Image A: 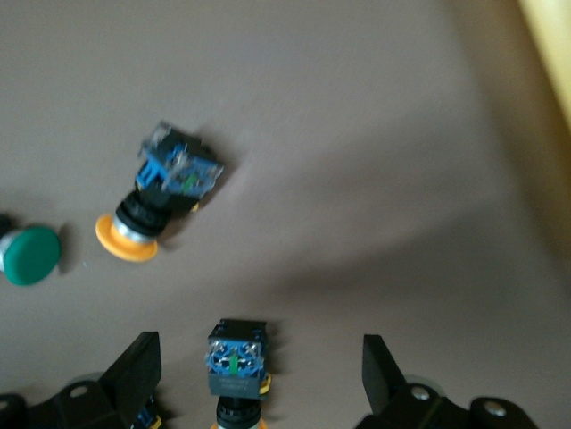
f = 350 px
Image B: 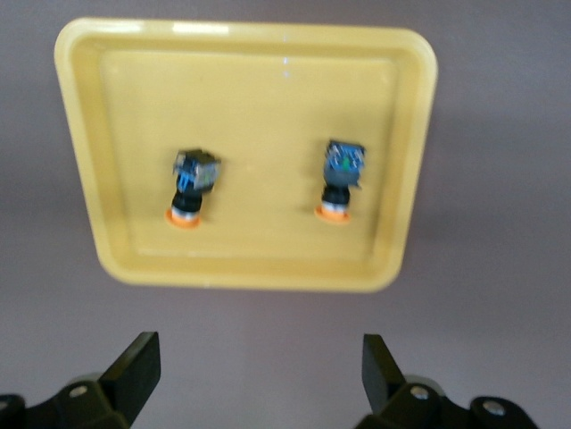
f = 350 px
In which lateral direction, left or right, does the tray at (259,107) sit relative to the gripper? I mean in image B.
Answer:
left
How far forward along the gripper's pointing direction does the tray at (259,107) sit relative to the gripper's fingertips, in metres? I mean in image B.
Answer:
around 0.193 meters
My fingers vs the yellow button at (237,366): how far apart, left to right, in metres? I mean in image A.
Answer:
left 0.019 meters
